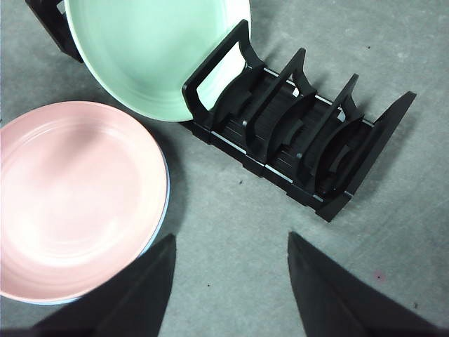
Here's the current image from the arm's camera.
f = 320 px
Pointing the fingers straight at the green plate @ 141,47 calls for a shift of 0.088m to the left and 0.069m up.
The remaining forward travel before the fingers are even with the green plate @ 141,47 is 0.232m.
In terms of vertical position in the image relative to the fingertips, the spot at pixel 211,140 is further up.
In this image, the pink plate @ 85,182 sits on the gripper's left.
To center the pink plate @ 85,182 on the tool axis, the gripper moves 0.157m to the left and 0.067m down.
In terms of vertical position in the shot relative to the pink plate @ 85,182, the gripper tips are further down.
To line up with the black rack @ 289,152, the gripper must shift right.
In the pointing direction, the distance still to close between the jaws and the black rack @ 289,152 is 0.217m.
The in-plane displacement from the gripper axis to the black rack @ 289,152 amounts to 0.063m to the right and 0.035m down.
